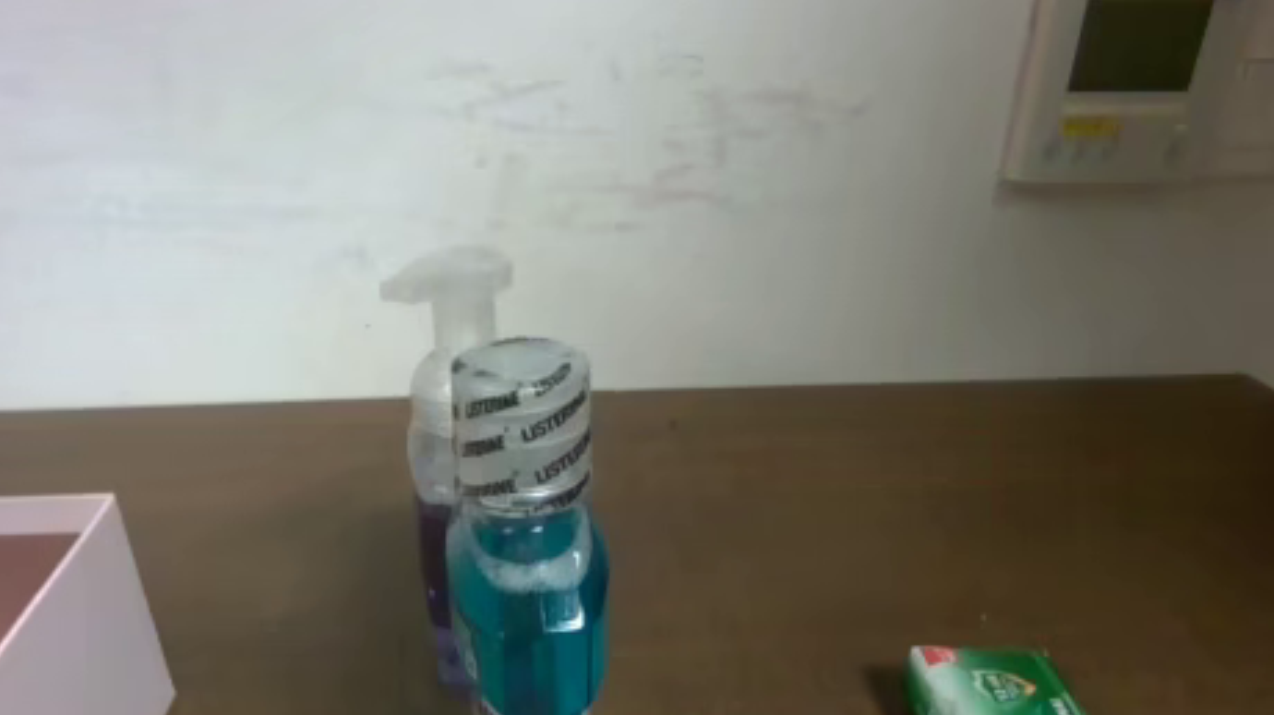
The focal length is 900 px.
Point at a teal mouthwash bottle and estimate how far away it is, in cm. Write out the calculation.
Location: (524, 541)
Edges: (461, 651), (605, 651)
Size in pixels = 605 - 461 = 144 px
Physical size: about 3.4 cm
Depth = focal length * physical size / size in pixels = 900 * 3.4 / 144 = 21.2 cm
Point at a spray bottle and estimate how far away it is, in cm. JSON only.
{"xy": [458, 278], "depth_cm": 59.6}
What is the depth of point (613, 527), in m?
0.47
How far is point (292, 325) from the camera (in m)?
0.60
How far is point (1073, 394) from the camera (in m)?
0.65
